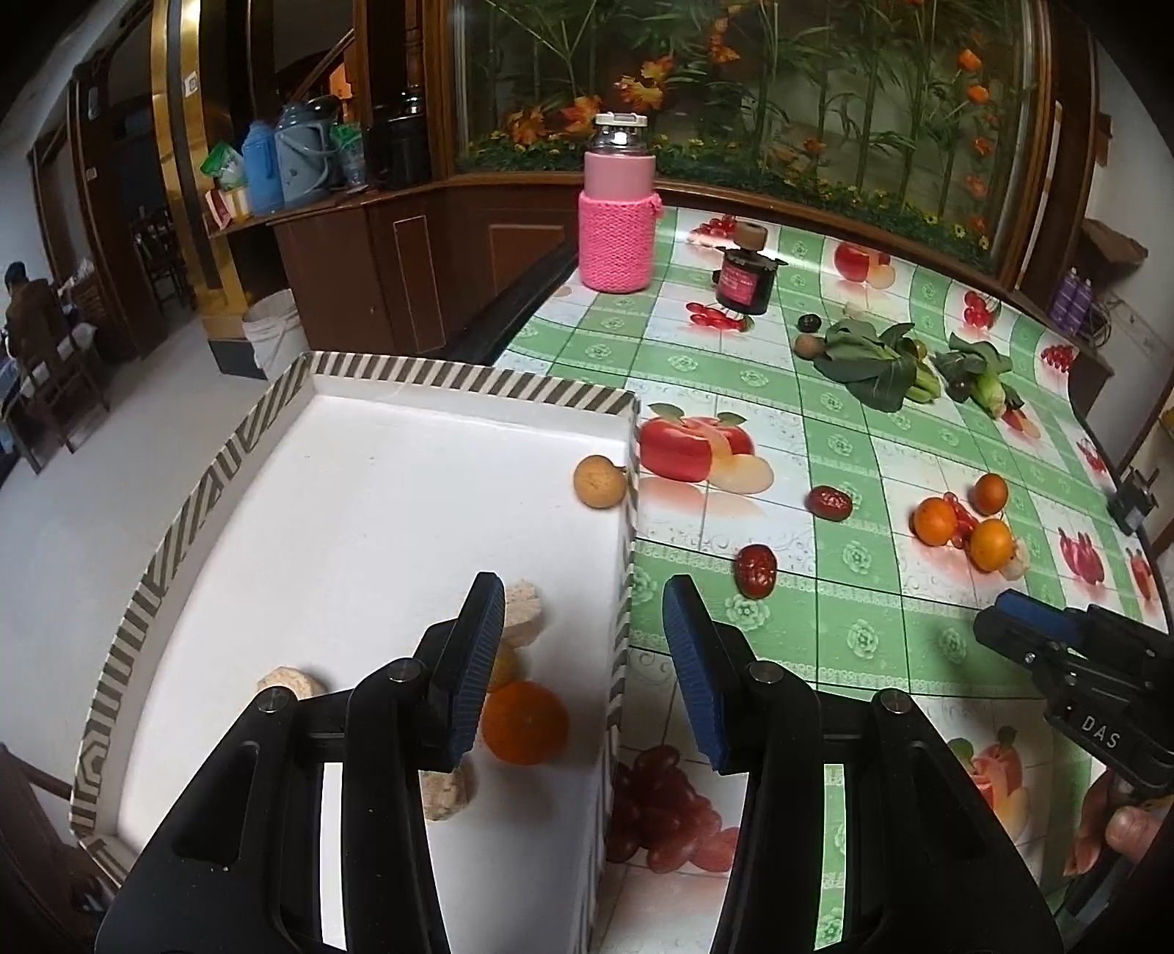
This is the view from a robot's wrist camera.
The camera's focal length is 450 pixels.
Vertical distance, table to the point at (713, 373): 0 cm.
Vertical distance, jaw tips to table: 7 cm.
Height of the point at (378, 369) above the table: 3 cm.
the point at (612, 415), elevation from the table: 2 cm.
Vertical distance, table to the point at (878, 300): 4 cm.
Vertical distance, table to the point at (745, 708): 11 cm.
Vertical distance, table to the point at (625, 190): 11 cm.
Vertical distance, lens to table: 19 cm.
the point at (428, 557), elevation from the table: 0 cm.
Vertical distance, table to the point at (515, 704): 2 cm.
